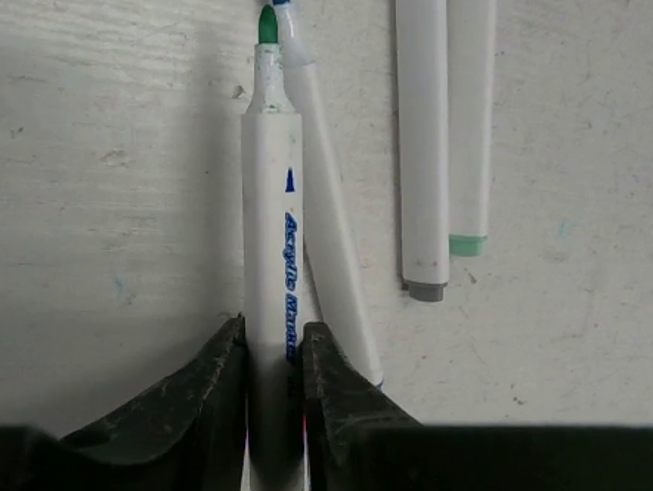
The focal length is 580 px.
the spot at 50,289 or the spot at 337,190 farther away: spot at 337,190
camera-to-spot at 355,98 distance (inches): 5.9
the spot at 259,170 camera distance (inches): 4.7
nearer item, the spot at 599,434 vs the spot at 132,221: spot at 599,434
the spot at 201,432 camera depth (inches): 3.0
